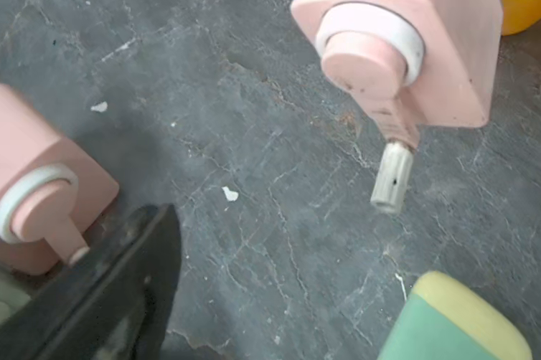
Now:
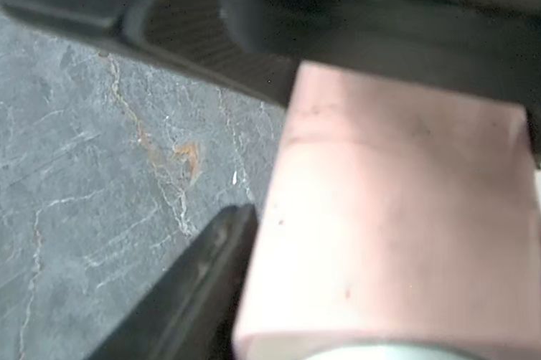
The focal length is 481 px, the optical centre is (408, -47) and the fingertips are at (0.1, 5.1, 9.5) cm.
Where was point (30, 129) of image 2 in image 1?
[241, 142]
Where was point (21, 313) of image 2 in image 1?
[286, 247]
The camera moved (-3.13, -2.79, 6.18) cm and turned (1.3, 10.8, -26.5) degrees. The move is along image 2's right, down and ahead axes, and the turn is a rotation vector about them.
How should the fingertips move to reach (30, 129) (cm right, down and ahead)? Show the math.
Match in image 1: (241, 142)
Lens distortion: small
Without the rotation = (241, 142) rotated by (-1.3, -10.8, 26.5) degrees = (52, 47)
Shift in y = 47 - 129 = -82 px
Pixels from centre = 47 - (-47) = 94 px
Depth = (focal length * move down - pixels from centre * move ahead) / shift = (481 * (-2.79) - 94 * 6.18) / (-82) = (-1341.99 - 580.92) / (-82) = -1922.91 / (-82) = 23.5 cm
Right of the camera ≈ -18.5 cm
Down from the camera ≈ 8.0 cm
Offset = (right, down, depth) - fingertips = (-18.5, 8.0, 23.5) - (0.1, 5.1, 9.5) = (-18.6, 2.9, 14.0) cm
Would closing now pinch that exact spot? no
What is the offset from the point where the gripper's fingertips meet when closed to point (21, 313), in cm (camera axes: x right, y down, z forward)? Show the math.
Match in image 1: (286, 247)
Lens distortion: small
Without the rotation = (286, 247) rotated by (-1.3, -10.8, 26.5) degrees = (45, 174)
Shift in y = 174 - 313 = -139 px
Pixels from centre = 174 - (-47) = 221 px
Depth = (focal length * move down - pixels from centre * move ahead) / shift = (481 * (-2.79) - 221 * 6.18) / (-139) = (-1341.99 - 1365.78) / (-139) = -2707.77 / (-139) = 19.5 cm
Right of the camera ≈ -15.8 cm
Down from the camera ≈ 13.7 cm
Offset = (right, down, depth) - fingertips = (-15.8, 13.7, 19.5) - (0.1, 5.1, 9.5) = (-15.9, 8.6, 10.0) cm
Would closing now pinch that exact spot? no
